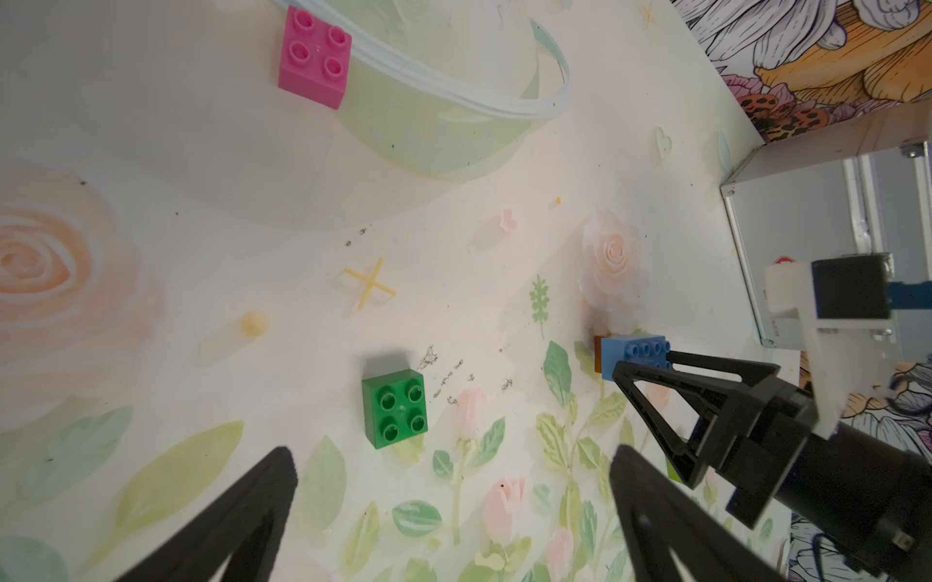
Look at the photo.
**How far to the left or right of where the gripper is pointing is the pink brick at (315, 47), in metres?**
The off-center distance of the pink brick at (315, 47) from the gripper centerline is 0.072m to the left.

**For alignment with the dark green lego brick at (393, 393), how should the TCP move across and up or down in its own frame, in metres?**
In the end effector's frame, pointing the fingers straight at the dark green lego brick at (393, 393) calls for a shift of 0.034m to the left and 0.043m down.

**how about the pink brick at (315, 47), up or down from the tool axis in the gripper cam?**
In the camera picture, the vertical way to aim at the pink brick at (315, 47) is up.

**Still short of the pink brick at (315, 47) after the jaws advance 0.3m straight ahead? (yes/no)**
No

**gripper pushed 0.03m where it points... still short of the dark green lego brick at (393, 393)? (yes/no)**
Yes

